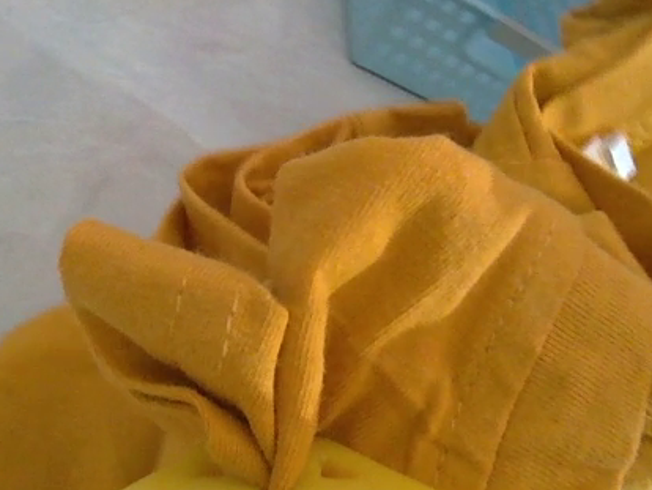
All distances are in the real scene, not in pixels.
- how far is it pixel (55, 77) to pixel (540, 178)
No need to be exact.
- Approx. 10 inches.
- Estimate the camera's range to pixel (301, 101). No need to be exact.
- Approx. 15 inches.
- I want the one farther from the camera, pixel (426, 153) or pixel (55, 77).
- Pixel (55, 77).
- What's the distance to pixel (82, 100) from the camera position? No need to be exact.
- Approx. 11 inches.
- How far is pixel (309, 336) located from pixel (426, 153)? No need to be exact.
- Approx. 1 inch.
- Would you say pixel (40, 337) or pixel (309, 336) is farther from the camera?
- Pixel (40, 337).
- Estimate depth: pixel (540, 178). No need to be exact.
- Approx. 5 inches.
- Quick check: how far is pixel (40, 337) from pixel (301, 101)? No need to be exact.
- Approx. 9 inches.
